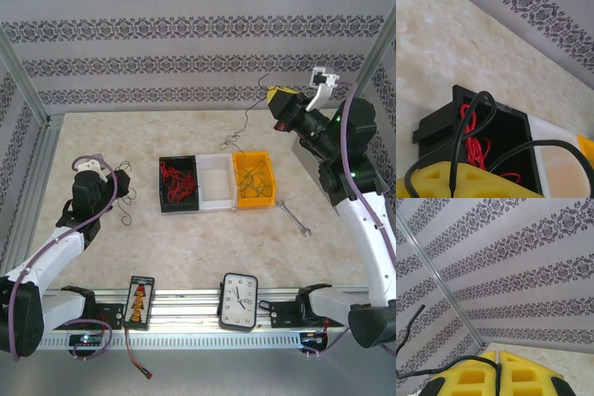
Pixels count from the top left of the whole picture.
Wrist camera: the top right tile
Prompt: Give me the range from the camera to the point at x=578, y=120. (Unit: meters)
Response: about 0.674 m

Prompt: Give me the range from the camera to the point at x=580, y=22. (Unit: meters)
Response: about 0.629 m

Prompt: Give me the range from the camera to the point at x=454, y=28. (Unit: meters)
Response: about 0.444 m

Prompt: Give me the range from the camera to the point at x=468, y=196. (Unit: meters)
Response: about 0.070 m

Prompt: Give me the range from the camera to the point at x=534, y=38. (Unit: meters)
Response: about 0.655 m

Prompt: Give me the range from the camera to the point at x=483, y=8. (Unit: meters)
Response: about 0.554 m

